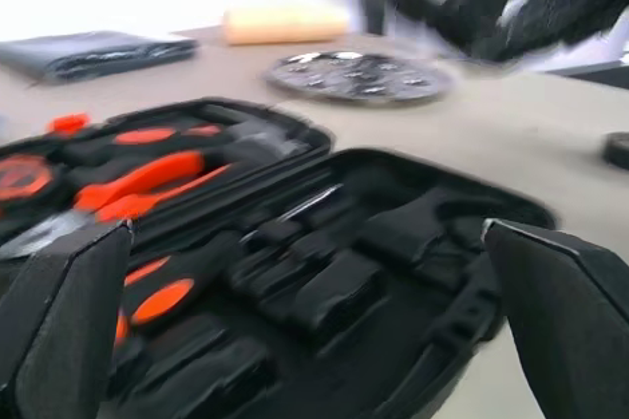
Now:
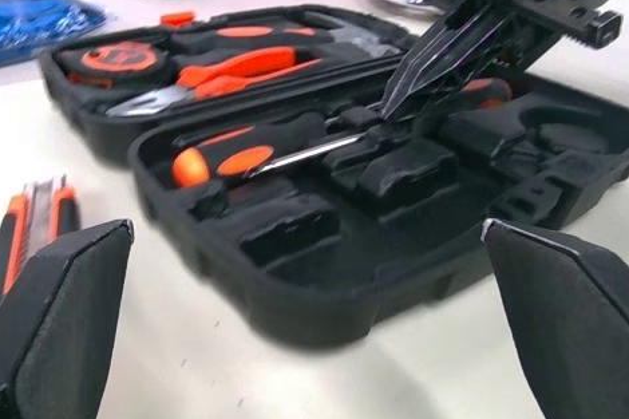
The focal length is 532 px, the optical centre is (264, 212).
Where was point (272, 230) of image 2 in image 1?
[207, 399]
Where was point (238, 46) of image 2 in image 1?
[140, 152]
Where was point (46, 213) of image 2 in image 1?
out of view
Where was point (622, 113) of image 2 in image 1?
[522, 201]
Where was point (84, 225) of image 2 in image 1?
out of view
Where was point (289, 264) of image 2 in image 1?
out of view
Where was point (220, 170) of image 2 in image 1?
[137, 316]
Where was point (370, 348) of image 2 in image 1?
out of view
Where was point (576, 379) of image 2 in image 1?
on the gripper
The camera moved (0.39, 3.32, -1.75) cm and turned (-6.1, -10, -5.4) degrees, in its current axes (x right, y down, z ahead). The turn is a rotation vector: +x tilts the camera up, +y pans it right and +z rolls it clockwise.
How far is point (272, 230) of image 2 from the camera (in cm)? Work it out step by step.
Same point in image 1: (207, 399)
Lens distortion: small
Corrected for the turn = (207, 399) rotated by (6.1, 10, 5.4) degrees = (286, 335)
Shift in y = 335 − 230 = 105 px
Pixels from centre = 335 − 212 = 123 px
Depth = (focal length × move down − pixels from centre × move ahead) / shift = (532 × 3.32 − 123 × (-1.75)) / 105 = (1766.24 − (-215.25)) / 105 = 1981.49 / 105 = 18.9 cm
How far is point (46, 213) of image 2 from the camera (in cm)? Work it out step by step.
Same point in image 1: out of view, so can't triangulate
Depth by eye ≈ 21.8 cm
